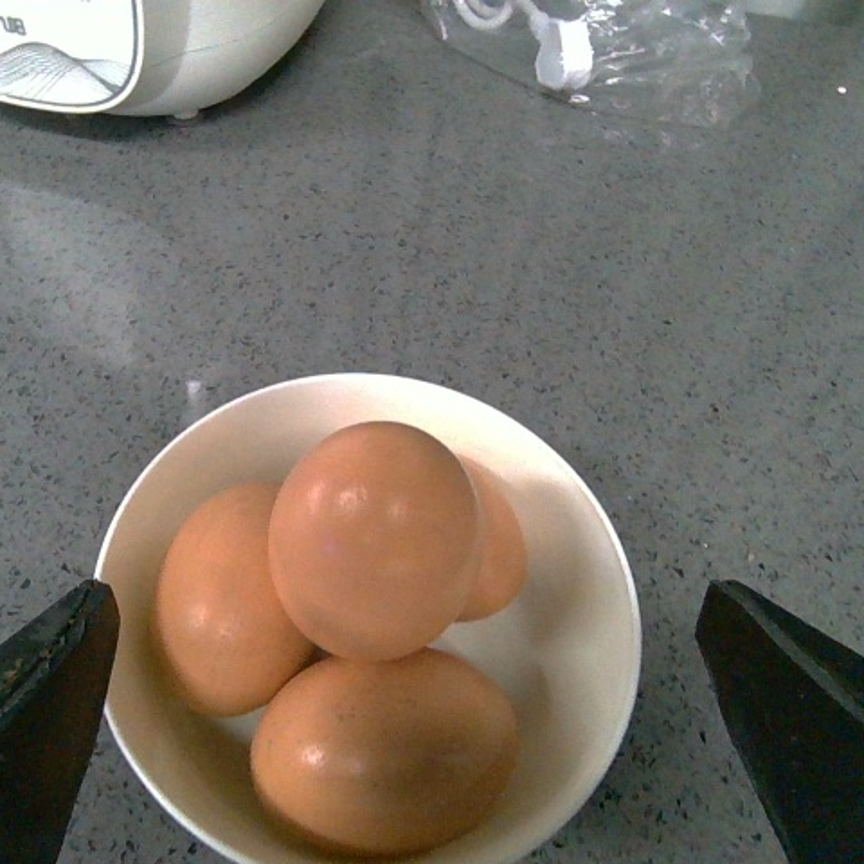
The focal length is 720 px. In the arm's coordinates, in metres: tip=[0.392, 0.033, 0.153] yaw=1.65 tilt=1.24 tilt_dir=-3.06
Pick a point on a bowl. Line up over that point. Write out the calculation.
Bowl: pixel (562, 648)
Spot straight below the gripper: (370, 731)
Error right in the picture ~ 0.047 m
Error up in the picture ~ 0.025 m
Picture right, in the arm's axes = (cos(yaw), sin(yaw)) = (cos(1.65), sin(1.65)) = (-0.079, 0.997)
Picture up, in the arm's axes = (-sin(yaw), cos(yaw)) = (-0.997, -0.079)
Move = error right * picture right + error up * picture up = 0.047 * (-0.079, 0.997) + 0.025 * (-0.997, -0.079) = (-0.029, 0.045) m
Target = tip + move = (0.392, 0.033) + (-0.029, 0.045) = (0.363, 0.078) m
Distance to move = sqrt((-0.029)**2 + 0.045**2) = 0.054 m
Lined up before the move (within 0.02 m)? 0.054 >= 0.02, so no
